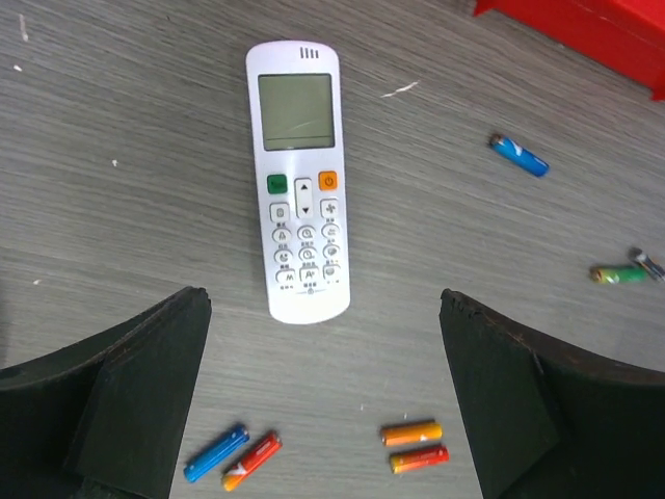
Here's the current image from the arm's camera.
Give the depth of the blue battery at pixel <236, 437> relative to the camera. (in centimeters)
Approximately 24.4 cm
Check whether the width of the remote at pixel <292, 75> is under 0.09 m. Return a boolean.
True
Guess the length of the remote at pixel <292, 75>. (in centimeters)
Approximately 14.3 cm
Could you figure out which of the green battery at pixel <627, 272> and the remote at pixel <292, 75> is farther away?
The green battery
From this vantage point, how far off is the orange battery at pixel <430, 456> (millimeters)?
Approximately 287 mm
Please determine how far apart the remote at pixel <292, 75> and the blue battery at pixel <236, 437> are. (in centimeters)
Approximately 20.6 cm
